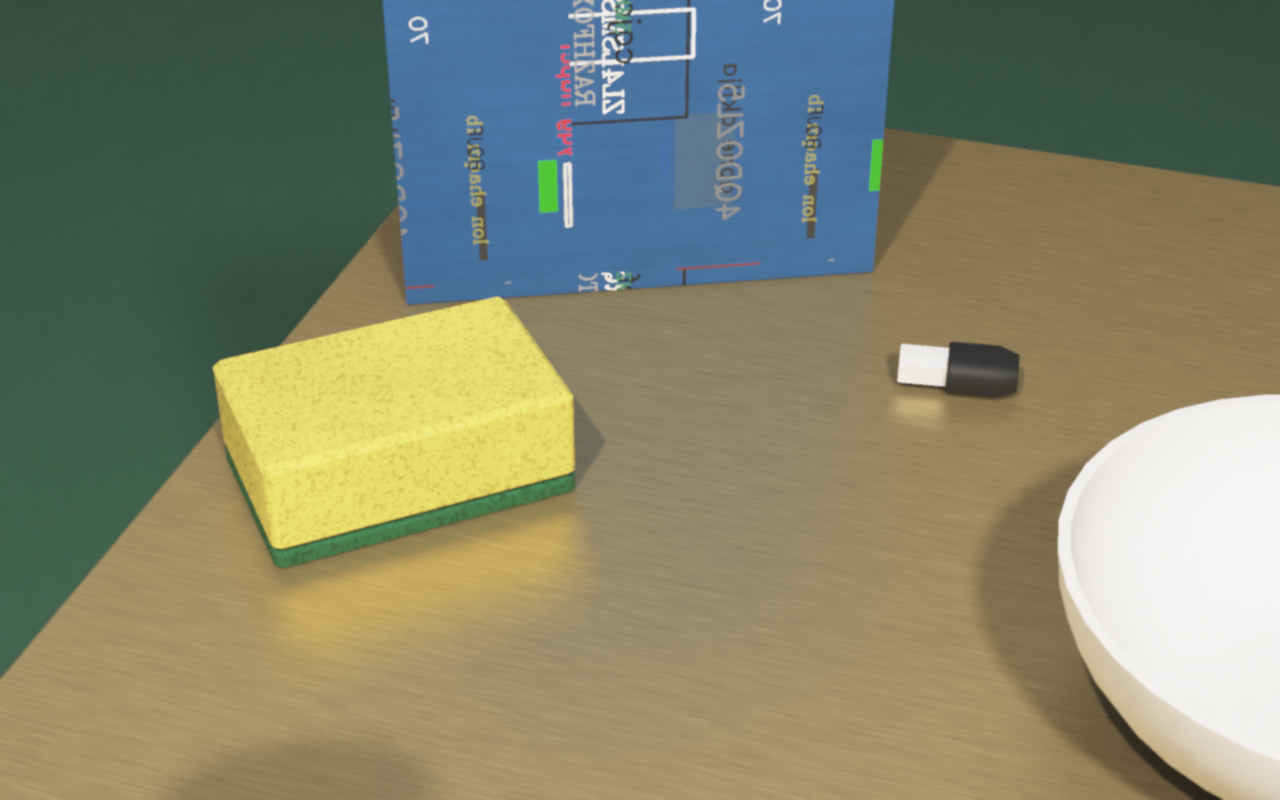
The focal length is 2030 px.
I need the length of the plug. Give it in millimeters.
37

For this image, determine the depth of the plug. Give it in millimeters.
626

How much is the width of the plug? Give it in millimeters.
17

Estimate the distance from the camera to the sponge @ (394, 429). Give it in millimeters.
559

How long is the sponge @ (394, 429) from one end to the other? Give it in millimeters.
98

